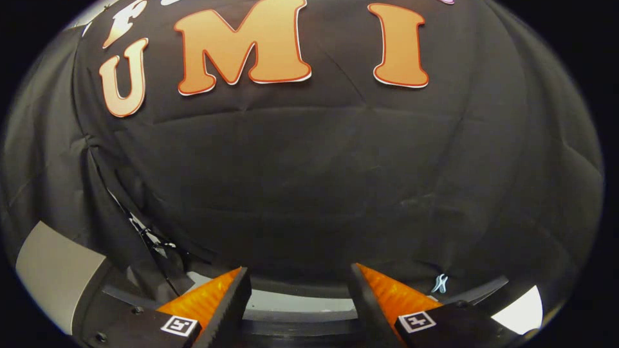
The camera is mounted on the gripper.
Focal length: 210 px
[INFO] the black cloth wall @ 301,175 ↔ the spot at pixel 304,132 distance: 15.1 cm
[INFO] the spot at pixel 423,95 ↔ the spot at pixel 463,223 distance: 60.4 cm
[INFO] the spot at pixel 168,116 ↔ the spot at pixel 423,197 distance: 90.5 cm
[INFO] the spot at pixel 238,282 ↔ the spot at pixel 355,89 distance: 53.9 cm
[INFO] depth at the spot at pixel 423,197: 65.6 cm
